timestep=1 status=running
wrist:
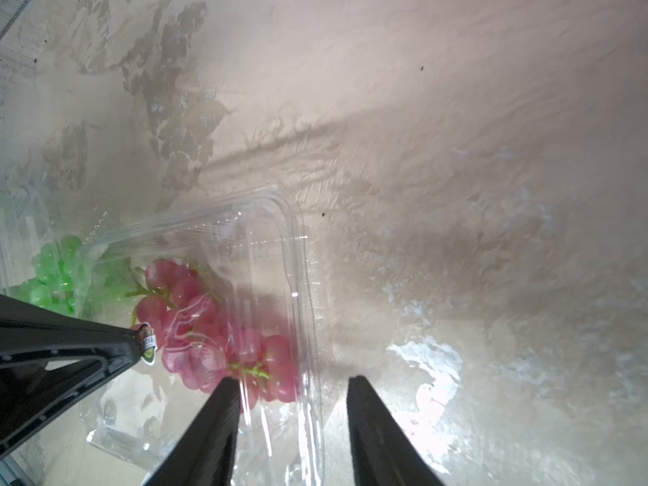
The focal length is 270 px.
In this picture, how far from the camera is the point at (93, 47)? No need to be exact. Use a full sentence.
The distance from the camera to the point at (93, 47) is 29 cm.
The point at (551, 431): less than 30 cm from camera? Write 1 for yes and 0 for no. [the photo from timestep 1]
1
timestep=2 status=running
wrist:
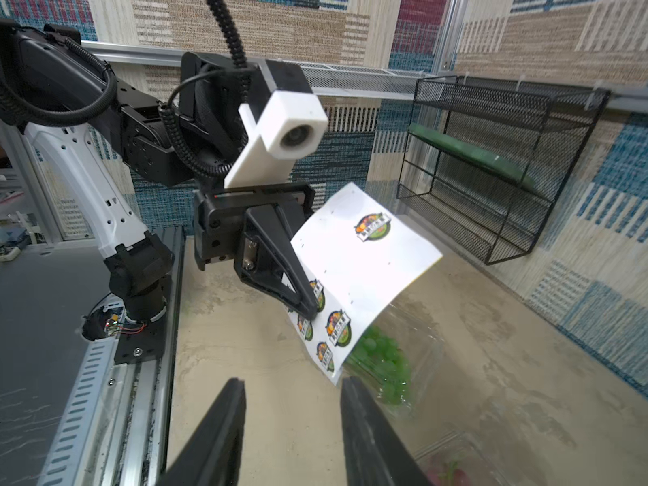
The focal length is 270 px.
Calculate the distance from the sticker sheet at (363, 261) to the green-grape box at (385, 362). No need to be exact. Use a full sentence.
The distance separating the sticker sheet at (363, 261) and the green-grape box at (385, 362) is roughly 31 cm.
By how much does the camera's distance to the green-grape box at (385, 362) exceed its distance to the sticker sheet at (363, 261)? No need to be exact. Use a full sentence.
How much farther the green-grape box at (385, 362) is than the sticker sheet at (363, 261) from the camera: 26 cm.
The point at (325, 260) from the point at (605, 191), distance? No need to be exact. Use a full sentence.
The real-world distance between the point at (325, 260) and the point at (605, 191) is approximately 63 cm.
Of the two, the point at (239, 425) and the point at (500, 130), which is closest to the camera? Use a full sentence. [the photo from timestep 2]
The point at (239, 425) and the point at (500, 130) differ in depth, and the closer of them is the point at (239, 425).
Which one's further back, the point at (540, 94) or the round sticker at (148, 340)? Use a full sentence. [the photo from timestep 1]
Of the two, the point at (540, 94) and the round sticker at (148, 340), the farther is the round sticker at (148, 340).
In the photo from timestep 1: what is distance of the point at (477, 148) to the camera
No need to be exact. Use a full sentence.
The picture puts the point at (477, 148) at a depth of 14 cm.
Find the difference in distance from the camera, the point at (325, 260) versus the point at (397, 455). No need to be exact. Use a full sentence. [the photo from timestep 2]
The extra depth of the point at (325, 260) over the point at (397, 455) is 11 cm.
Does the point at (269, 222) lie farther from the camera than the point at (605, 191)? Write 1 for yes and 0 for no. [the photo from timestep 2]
0
